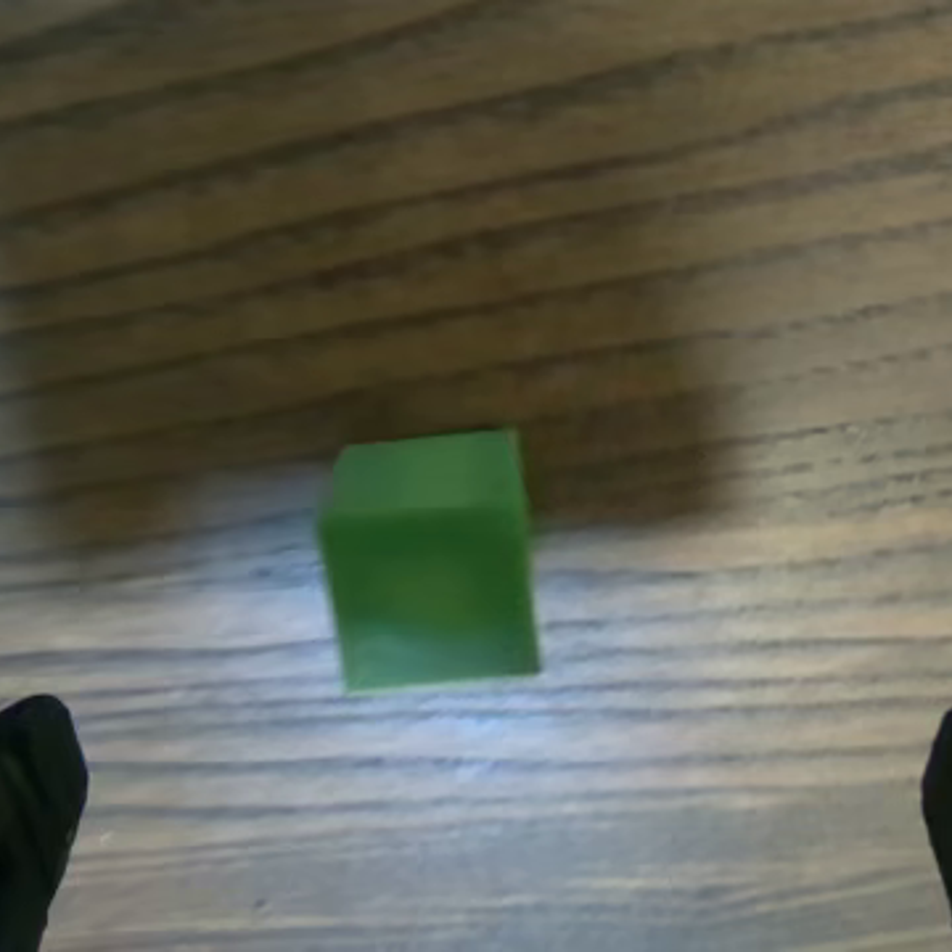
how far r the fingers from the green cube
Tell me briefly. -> The green cube sits 1.0 inches from the gripper's fingertips.
